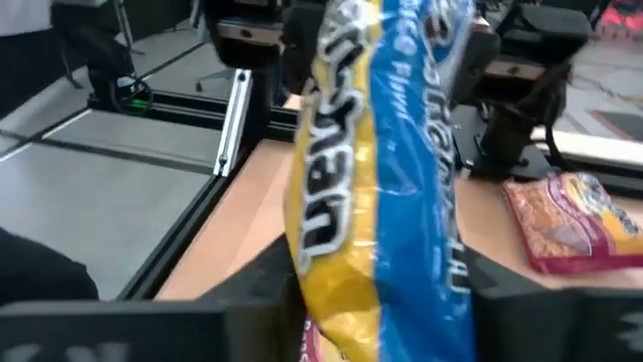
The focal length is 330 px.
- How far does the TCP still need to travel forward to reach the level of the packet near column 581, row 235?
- 7.3 inches.
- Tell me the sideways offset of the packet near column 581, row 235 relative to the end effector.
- Right 9.7 inches.
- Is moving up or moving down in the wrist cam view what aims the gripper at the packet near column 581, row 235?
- Down.
